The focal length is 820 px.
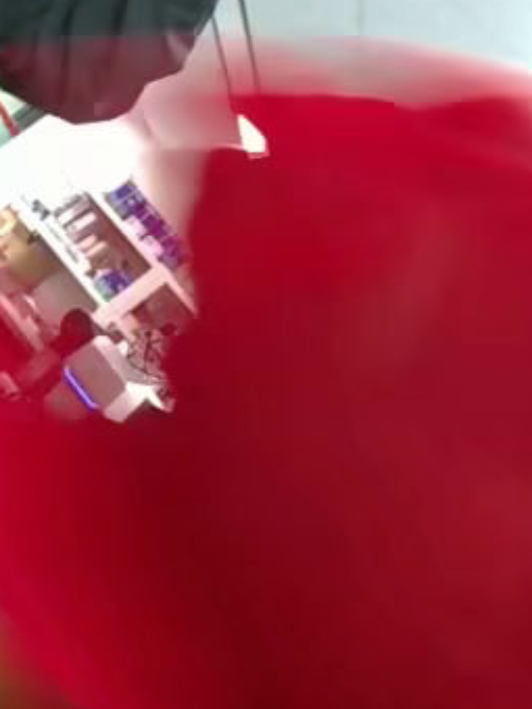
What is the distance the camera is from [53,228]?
6.134m

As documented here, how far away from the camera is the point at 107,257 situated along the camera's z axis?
618.0cm

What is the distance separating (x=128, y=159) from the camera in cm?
625.2

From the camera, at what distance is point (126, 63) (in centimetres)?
89.1

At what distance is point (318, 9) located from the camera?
313.2 centimetres
